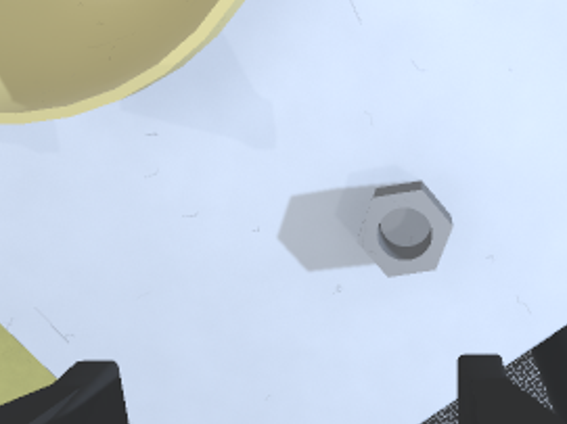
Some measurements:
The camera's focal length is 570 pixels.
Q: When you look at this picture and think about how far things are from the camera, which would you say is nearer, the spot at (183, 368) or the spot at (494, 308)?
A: spot at (494, 308)
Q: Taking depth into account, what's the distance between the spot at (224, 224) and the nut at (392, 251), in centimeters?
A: 7.0
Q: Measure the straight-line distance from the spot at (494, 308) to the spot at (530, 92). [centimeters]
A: 9.0
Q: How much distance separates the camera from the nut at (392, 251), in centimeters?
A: 22.1
